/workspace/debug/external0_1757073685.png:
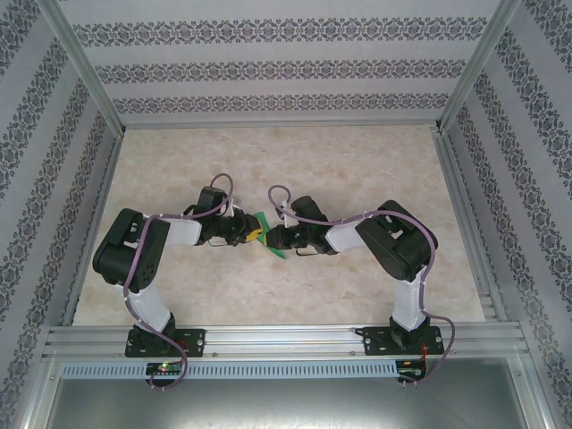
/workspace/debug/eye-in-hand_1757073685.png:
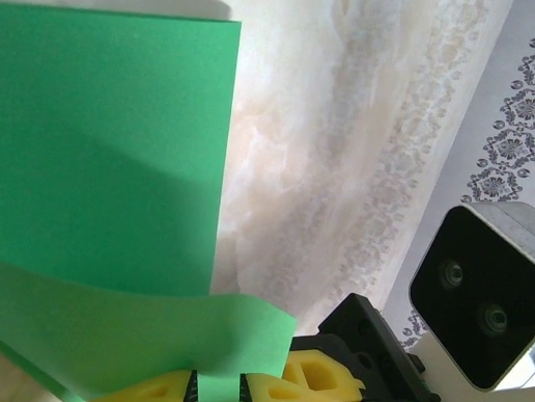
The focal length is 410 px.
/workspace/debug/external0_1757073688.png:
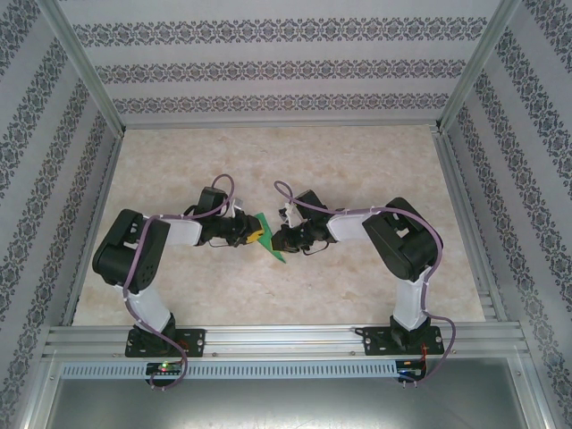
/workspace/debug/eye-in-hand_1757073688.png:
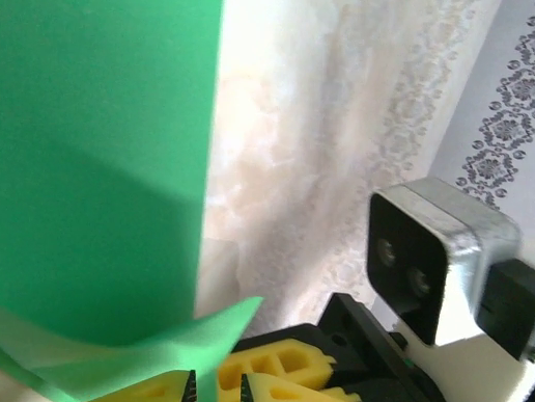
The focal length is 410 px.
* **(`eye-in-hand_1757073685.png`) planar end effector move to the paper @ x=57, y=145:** 1.1 inches to the left, 2.2 inches up
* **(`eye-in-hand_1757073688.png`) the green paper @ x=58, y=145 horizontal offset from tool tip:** 1.1 inches to the left
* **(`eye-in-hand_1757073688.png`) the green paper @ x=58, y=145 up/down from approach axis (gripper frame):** 2.2 inches up
